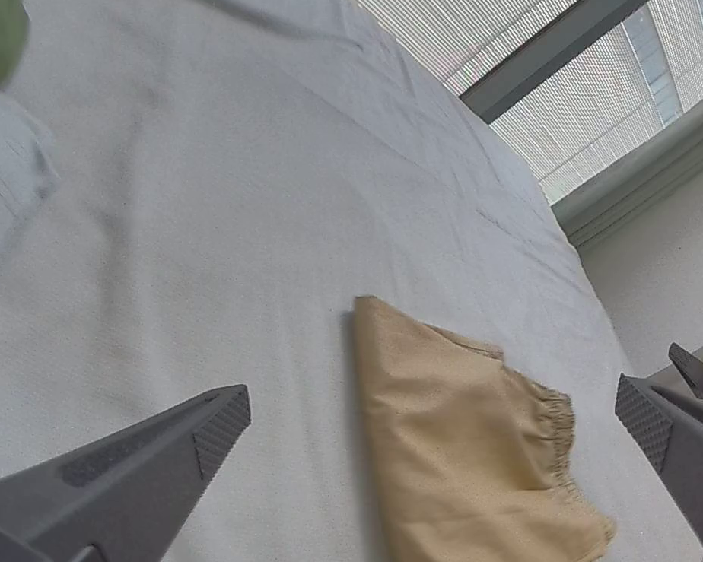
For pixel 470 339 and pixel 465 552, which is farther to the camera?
pixel 470 339

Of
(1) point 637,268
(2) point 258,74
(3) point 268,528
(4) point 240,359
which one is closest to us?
(3) point 268,528

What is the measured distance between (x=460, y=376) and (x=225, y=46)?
38.5cm

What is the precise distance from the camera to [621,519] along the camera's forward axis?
43.6 cm

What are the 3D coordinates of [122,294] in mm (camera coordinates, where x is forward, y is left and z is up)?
(203, 122, -11)

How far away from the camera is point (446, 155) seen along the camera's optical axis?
706 mm

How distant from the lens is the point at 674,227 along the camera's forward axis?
1.528m

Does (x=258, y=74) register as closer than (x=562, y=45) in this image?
Yes

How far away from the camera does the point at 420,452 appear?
0.246 meters

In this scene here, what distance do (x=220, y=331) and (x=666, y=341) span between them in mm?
2030

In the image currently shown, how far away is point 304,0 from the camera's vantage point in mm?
584

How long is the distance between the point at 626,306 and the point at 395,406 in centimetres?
192.8

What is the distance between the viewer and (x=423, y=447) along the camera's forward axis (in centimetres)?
25.4

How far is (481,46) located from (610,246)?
1.276 metres

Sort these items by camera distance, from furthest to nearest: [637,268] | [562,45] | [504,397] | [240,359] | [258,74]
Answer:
[637,268] → [562,45] → [258,74] → [504,397] → [240,359]

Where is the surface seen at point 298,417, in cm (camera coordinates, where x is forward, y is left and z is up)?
(24.4, 3.3, -8.4)

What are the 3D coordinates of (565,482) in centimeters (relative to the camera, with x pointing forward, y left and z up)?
(33.2, -19.3, -20.3)

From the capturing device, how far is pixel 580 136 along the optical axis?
1.419 meters

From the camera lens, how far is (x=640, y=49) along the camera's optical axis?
41.97 inches

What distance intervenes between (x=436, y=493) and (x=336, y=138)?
0.363 m

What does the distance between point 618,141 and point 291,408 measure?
1.851 metres

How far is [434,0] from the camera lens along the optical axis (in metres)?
0.996
